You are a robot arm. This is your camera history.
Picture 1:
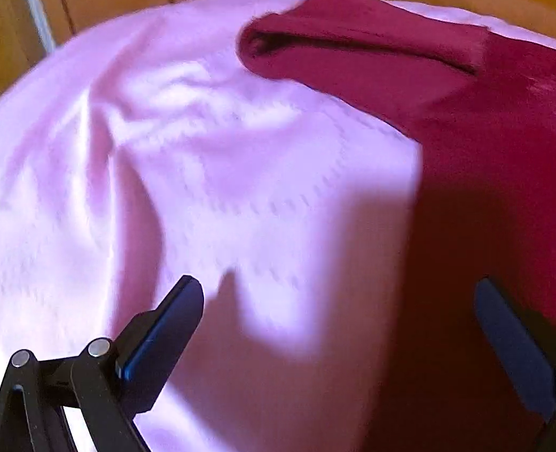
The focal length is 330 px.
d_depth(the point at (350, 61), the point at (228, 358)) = 0.08 m
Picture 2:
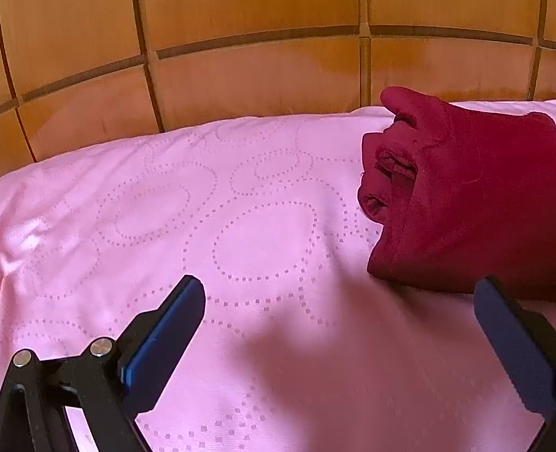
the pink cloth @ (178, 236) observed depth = 0.32 m
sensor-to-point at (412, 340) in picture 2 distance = 0.19 m
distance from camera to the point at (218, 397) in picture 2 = 0.18 m
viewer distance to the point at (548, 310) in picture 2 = 0.17 m
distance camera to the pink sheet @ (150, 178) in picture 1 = 0.19 m
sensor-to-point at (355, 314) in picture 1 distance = 0.13 m
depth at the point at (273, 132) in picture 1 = 0.20 m
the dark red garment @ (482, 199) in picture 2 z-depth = 0.21 m
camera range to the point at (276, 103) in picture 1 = 0.22 m
